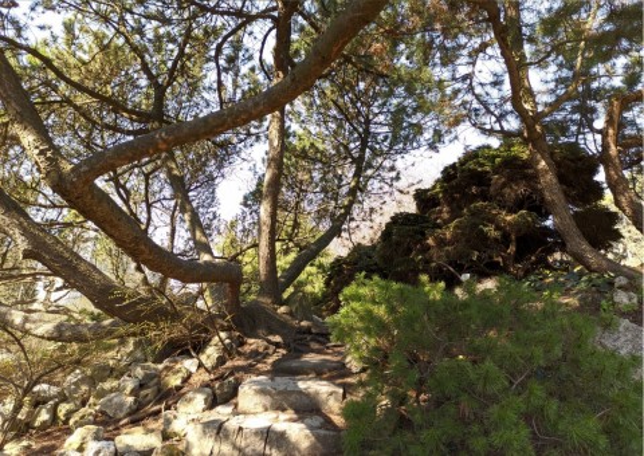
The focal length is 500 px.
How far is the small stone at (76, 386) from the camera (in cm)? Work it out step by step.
Edges: (84, 370), (70, 401)
Real size ~ 31.4 cm
Apparent size = sqrt((84 - 70)**2 + (401 - 370)**2) = 34 px
Distance = focal length * real size / apparent size = 500 * 31.4 / 34 = 461.8 cm
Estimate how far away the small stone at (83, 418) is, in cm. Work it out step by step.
Edges: (68, 422), (95, 413)
Real size ~ 24.1 cm
Apparent size = sqrt((95 - 68)**2 + (422 - 413)**2) = 28 px
Distance = focal length * real size / apparent size = 500 * 24.1 / 28 = 430.4 cm
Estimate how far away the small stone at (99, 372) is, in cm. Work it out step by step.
Edges: (90, 372), (112, 372)
Real size ~ 20.9 cm
Apparent size = 112 - 90 = 22 px
Distance = focal length * real size / apparent size = 500 * 20.9 / 22 = 475.0 cm
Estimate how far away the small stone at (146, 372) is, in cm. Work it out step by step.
Edges: (130, 373), (159, 373)
Real size ~ 26.5 cm
Apparent size = 159 - 130 = 29 px
Distance = focal length * real size / apparent size = 500 * 26.5 / 29 = 456.9 cm
